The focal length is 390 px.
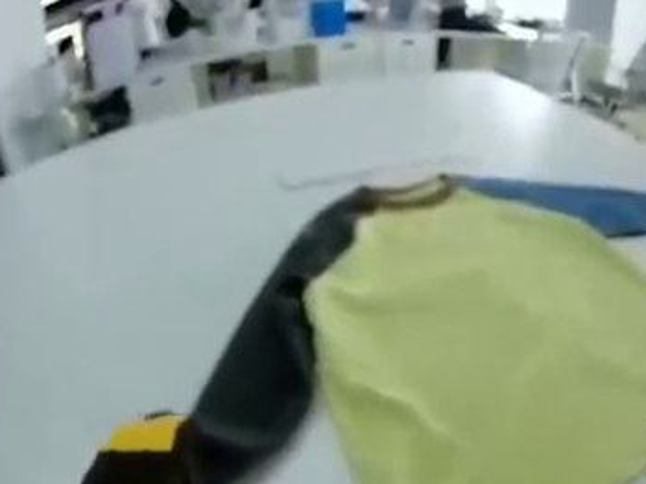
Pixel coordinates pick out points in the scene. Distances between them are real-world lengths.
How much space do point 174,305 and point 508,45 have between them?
3084 mm

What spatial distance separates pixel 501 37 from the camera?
2.279 meters

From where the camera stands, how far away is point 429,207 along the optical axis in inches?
18.02

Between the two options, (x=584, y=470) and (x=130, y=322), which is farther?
(x=130, y=322)

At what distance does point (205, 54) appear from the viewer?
2.131 m

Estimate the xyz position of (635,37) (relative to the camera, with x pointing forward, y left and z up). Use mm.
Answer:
(2879, -3257, 2390)

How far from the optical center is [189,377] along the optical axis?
307mm

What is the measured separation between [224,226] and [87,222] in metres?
0.283

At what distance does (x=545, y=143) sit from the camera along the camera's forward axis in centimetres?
61.7

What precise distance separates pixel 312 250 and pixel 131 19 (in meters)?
2.289

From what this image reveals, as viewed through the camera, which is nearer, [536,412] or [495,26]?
[536,412]

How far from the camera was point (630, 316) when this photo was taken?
0.274m

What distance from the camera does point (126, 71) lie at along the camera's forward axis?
1.980 metres

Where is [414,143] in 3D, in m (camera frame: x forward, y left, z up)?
(0.642, -0.150, 0.169)

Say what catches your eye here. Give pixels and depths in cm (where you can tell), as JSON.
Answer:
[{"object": "thin pale strip", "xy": [323, 180], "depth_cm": 56.1}, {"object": "white table", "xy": [35, 285]}]

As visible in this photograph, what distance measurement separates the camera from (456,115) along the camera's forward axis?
75.5cm

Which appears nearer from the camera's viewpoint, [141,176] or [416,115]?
[141,176]

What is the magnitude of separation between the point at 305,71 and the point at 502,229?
2518 millimetres
